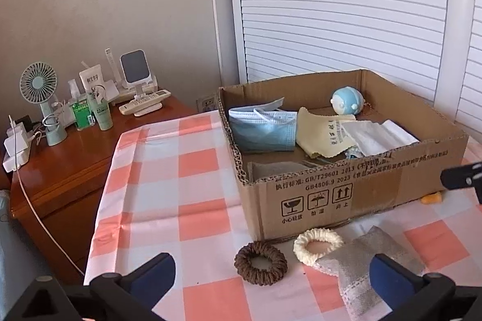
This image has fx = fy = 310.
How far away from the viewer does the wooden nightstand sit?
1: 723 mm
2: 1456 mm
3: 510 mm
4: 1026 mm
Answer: 3
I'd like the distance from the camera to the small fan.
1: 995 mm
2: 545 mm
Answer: 2
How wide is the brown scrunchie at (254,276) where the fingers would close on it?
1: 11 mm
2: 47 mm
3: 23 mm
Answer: 2
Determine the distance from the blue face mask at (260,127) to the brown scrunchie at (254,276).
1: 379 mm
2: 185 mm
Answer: 2
